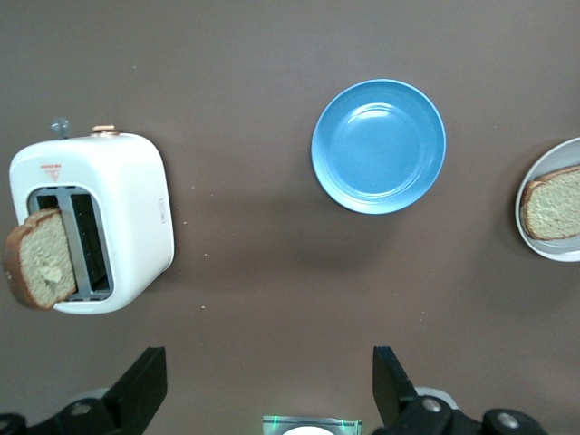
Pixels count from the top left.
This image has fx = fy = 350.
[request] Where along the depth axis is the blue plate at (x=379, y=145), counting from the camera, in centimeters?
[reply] 53.9 centimeters
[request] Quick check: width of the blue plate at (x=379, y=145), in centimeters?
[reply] 19.9 centimeters
